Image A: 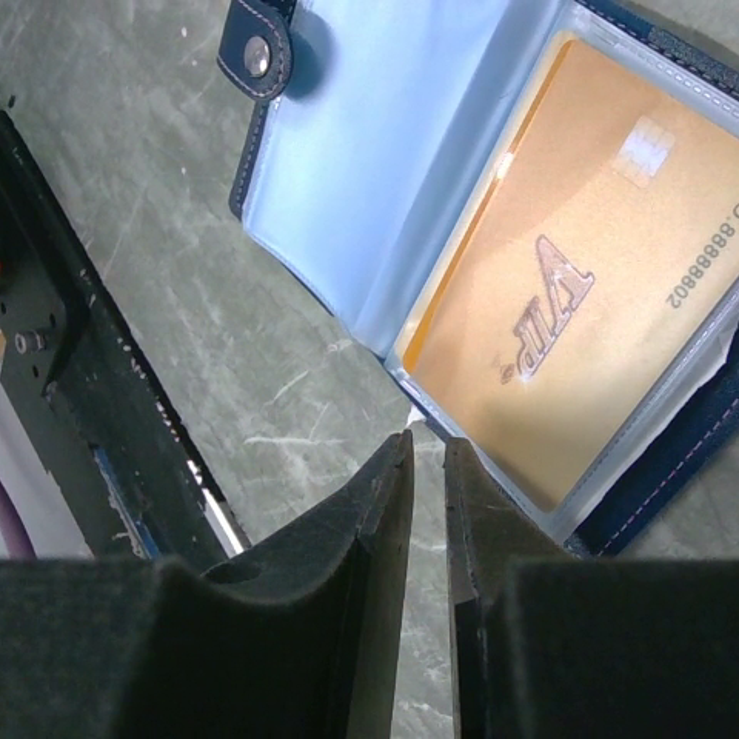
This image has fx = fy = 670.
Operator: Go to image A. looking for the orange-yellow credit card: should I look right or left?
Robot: right
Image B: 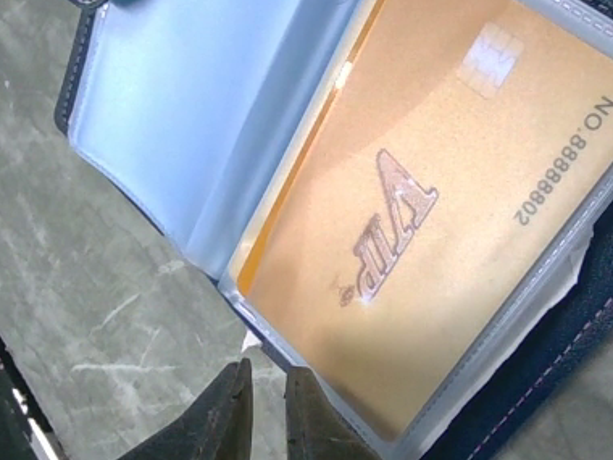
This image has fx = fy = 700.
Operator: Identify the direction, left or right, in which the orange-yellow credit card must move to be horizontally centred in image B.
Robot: left
